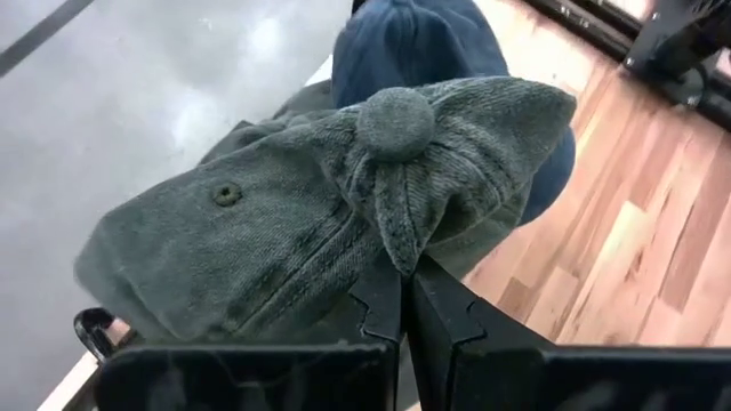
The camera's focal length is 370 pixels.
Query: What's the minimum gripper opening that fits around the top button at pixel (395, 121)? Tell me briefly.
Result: The top button at pixel (395, 121) measures 2.0cm across.
